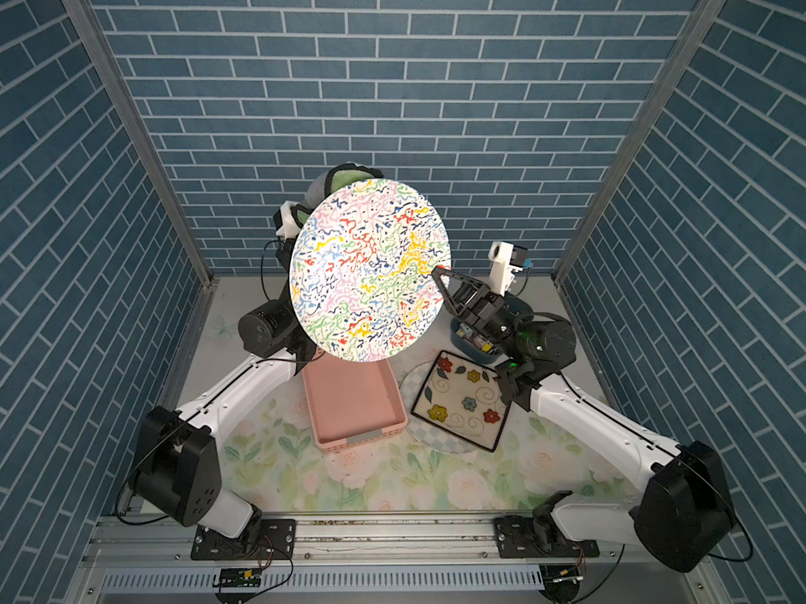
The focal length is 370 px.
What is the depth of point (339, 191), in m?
0.46
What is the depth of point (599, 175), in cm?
100.4
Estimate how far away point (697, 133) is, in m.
0.75
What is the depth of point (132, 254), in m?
0.88
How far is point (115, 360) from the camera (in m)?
0.83
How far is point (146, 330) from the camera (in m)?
0.94
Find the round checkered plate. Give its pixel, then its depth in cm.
(440, 438), 88.5 cm
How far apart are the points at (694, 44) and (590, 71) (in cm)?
18.5
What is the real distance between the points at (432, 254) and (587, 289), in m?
0.81
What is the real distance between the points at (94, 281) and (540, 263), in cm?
123.6
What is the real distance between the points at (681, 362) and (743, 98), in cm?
50.7
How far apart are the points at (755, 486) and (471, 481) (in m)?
0.48
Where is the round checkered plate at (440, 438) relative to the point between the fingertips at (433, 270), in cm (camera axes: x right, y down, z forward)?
6.9, 36.9, 31.6
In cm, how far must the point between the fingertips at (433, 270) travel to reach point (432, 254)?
2.5
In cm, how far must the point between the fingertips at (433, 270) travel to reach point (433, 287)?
2.6
